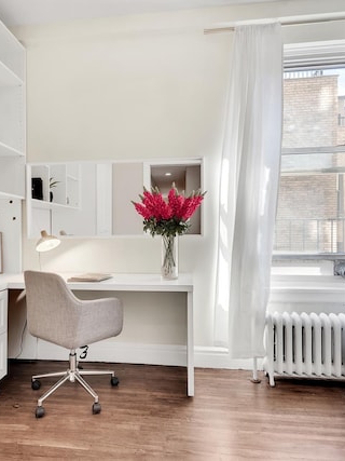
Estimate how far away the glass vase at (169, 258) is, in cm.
231.4
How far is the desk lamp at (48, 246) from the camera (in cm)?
235.9
